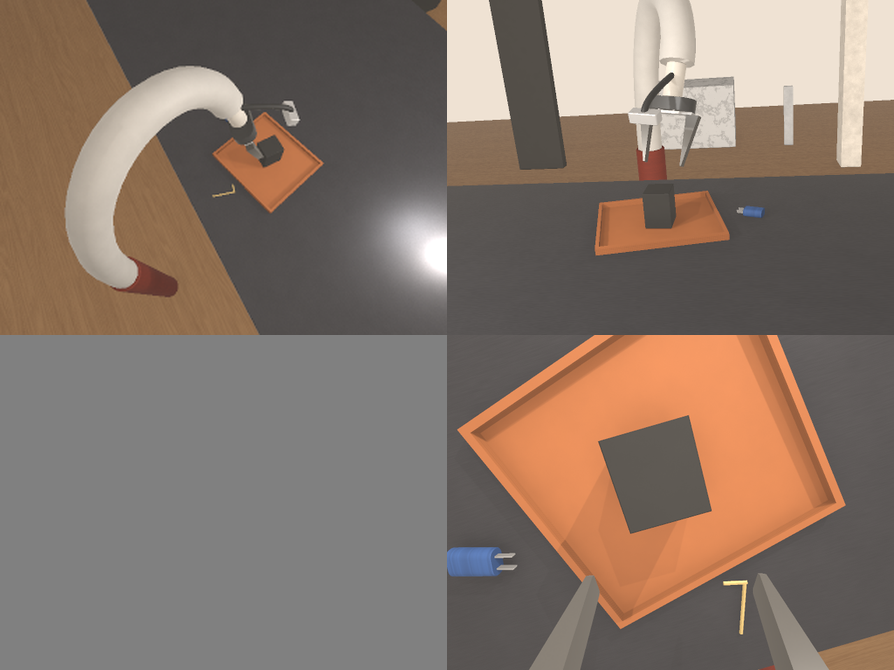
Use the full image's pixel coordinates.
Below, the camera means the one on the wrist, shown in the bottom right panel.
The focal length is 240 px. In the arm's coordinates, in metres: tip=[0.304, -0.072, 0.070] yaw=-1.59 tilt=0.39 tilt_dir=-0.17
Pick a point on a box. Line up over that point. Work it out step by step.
Box: pixel (656, 474)
Where the gripper would land: (666, 514)
Offset right in the picture: about -0.008 m
Offset up in the picture: about 0.051 m
Picture right, in the arm's axes = (cos(yaw), sin(yaw)) = (cos(-1.59), sin(-1.59)) = (-0.019, -1.000)
Picture up, in the arm's axes = (-sin(yaw), cos(yaw)) = (1.000, -0.019)
Move = offset right * picture right + offset up * picture up = -0.008 * (-0.019, -1.000) + 0.051 * (1.000, -0.019) = (0.051, 0.007) m
New position = tip + move = (0.304, -0.072) + (0.051, 0.007) = (0.355, -0.065) m
Distance to move = sqrt(0.051^2 + 0.007^2) = 0.051 m
Already lined up (within 0.02 m)? 0.051 >= 0.02, so no
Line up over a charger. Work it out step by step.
Charger: pixel (476, 561)
Where the gripper would land: (666, 514)
Offset right in the picture: about -0.176 m
Offset up in the picture: about -0.034 m
Picture right, in the arm's axes = (cos(yaw), sin(yaw)) = (cos(-1.59), sin(-1.59)) = (-0.019, -1.000)
Picture up, in the arm's axes = (-sin(yaw), cos(yaw)) = (1.000, -0.019)
Move = offset right * picture right + offset up * picture up = -0.176 * (-0.019, -1.000) + (-0.034) * (1.000, -0.019) = (-0.031, 0.177) m
New position = tip + move = (0.304, -0.072) + (-0.031, 0.177) = (0.273, 0.105) m
Distance to move = sqrt((-0.031)^2 + 0.177^2) = 0.180 m
Already lined up (within 0.02 m)? 0.180 >= 0.02, so no
